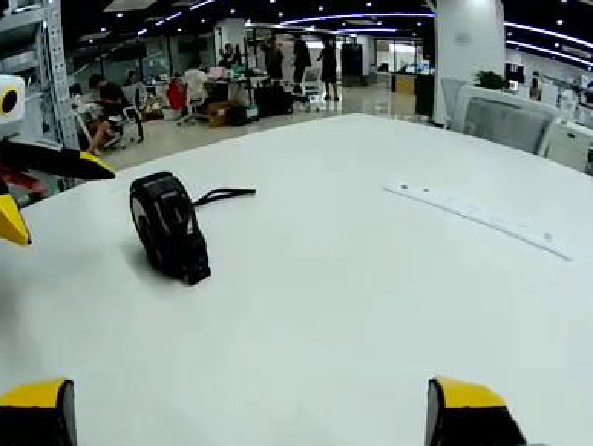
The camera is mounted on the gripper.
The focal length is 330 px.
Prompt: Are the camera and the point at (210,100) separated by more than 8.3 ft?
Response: yes

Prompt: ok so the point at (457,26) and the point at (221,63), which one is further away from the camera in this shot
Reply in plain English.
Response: The point at (221,63), it's more distant.

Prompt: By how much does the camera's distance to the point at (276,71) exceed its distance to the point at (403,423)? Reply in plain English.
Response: 17 ft.

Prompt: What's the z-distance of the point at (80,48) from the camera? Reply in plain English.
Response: It's about 15 ft away.

